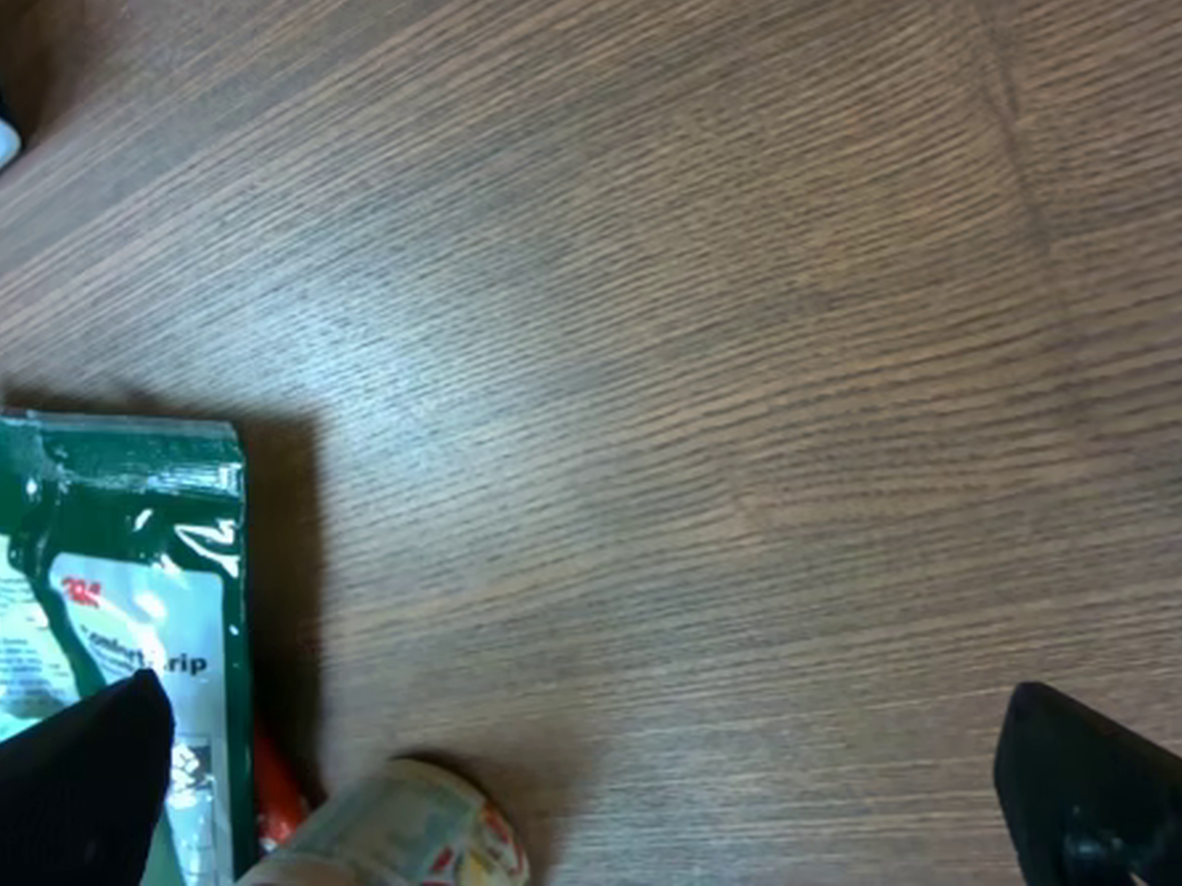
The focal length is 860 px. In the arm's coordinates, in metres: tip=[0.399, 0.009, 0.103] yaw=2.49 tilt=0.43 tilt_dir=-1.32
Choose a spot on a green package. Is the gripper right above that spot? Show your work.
Green package: at (91, 501)
Going straight down, the gripper lands at: (752, 482)
Gap right in the image: about -0.186 m
Gap up in the image: about -0.017 m
Image right, in the arm's axes = (cos(yaw), sin(yaw)) = (cos(2.49), sin(2.49)) = (-0.795, 0.606)
Image up, in the arm's axes = (-sin(yaw), cos(yaw)) = (-0.606, -0.795)
Move = gap right * image right + gap up * image up = -0.186 * (-0.795, 0.606) + (-0.017) * (-0.606, -0.795) = (0.158, -0.099) m
Goal = tip + move = (0.399, 0.009) + (0.158, -0.099) = (0.557, -0.090) m
Length of the move = sqrt(0.158^2 + (-0.099)^2) = 0.186 m
Lined up (within 0.02 m)? 0.186 >= 0.02, so no
